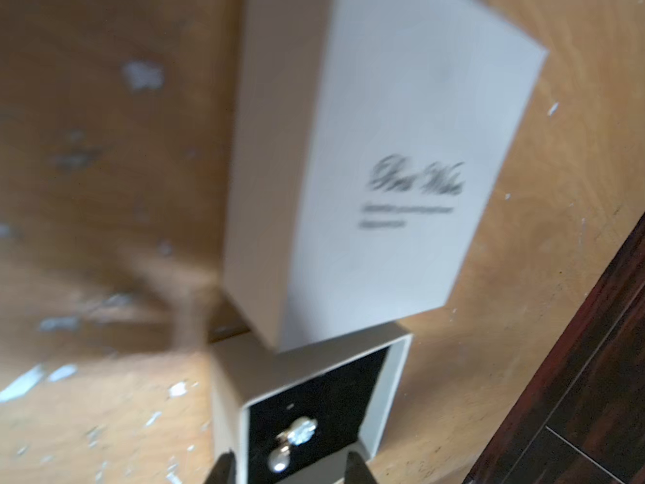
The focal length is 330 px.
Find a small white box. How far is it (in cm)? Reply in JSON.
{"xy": [386, 83], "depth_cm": 6.7}
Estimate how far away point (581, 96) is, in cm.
18.3
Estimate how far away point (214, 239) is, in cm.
10.1
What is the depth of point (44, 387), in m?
0.092
